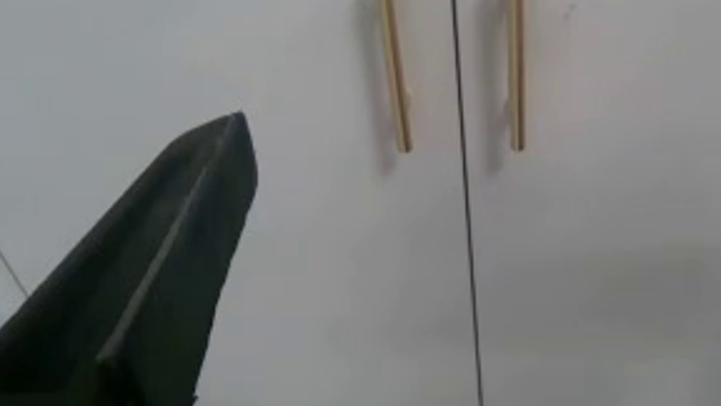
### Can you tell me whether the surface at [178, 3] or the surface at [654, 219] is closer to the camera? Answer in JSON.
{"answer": "surface at [178, 3]"}

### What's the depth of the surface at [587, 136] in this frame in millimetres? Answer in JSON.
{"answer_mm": 595}

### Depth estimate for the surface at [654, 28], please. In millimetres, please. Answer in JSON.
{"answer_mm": 522}

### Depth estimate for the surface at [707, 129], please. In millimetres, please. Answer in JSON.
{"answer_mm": 576}

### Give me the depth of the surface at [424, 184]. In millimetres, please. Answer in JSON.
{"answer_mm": 647}

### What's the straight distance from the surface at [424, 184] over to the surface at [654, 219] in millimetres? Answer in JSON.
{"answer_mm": 195}

